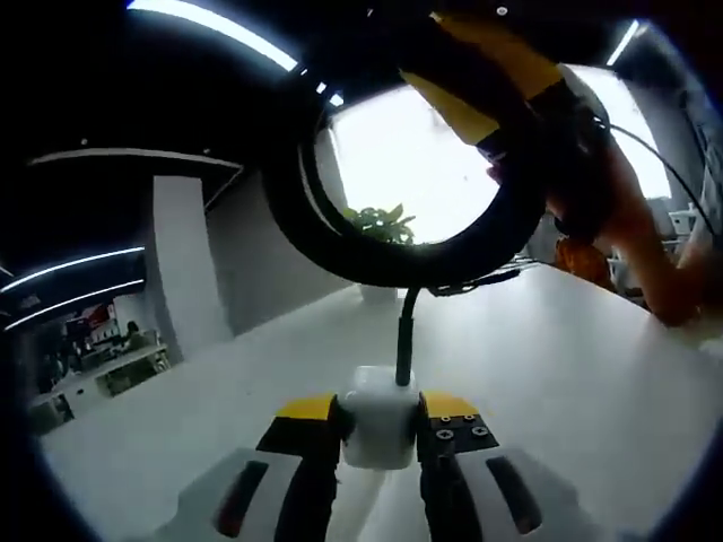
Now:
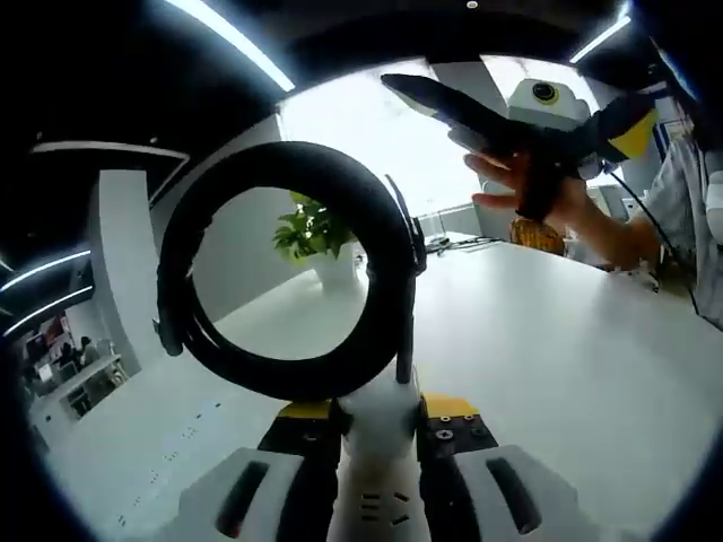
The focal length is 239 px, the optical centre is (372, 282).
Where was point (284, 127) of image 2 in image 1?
[337, 143]
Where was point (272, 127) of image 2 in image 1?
[326, 142]
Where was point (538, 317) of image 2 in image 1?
[540, 350]
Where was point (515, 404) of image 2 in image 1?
hidden
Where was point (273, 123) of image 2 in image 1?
[327, 139]
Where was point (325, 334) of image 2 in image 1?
[351, 346]
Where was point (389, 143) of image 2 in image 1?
[439, 159]
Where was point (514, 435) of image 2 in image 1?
hidden
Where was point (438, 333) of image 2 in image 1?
[443, 356]
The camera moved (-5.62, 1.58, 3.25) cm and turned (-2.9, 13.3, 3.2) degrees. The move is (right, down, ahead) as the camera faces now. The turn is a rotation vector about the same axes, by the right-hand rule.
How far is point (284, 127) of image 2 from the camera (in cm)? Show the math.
Same point in image 1: (337, 143)
Lens distortion: too large to triangulate
Estimated depth ~ 201.2 cm
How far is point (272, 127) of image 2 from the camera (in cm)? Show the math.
Same point in image 1: (326, 142)
Lens distortion: too large to triangulate
Estimated depth ~ 200.9 cm
